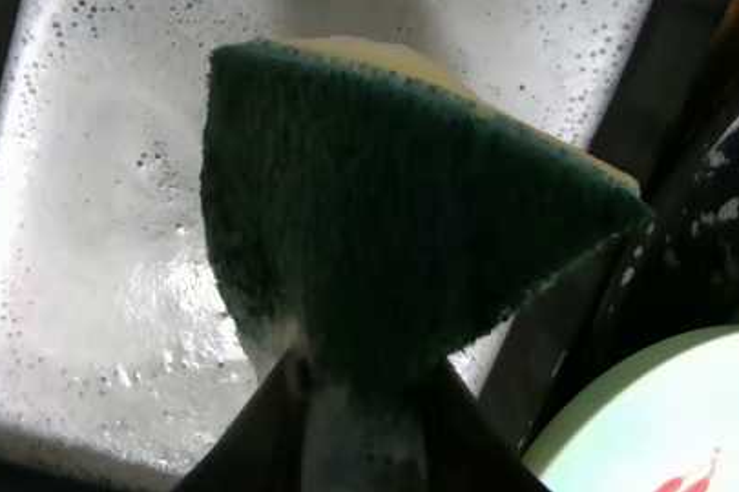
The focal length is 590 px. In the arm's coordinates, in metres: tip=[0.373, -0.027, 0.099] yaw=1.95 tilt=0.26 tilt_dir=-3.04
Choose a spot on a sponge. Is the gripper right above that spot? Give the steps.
Sponge: at (396, 203)
Where the gripper would land: (358, 377)
Gap right in the picture ≈ 0.005 m
Gap up in the picture ≈ 0.031 m
Picture right, in the arm's axes = (cos(yaw), sin(yaw)) = (cos(1.95), sin(1.95)) = (-0.370, 0.929)
Picture up, in the arm's axes = (-sin(yaw), cos(yaw)) = (-0.929, -0.370)
Move = gap right · picture right + gap up · picture up = 0.005 · (-0.370, 0.929) + 0.031 · (-0.929, -0.370) = (-0.031, -0.007) m
Goal = tip + move = (0.373, -0.027) + (-0.031, -0.007) = (0.342, -0.034) m
Distance to move = √((-0.031)² + (-0.007)²) = 0.032 m
Lined up (within 0.02 m)? 0.032 ≥ 0.02, so no
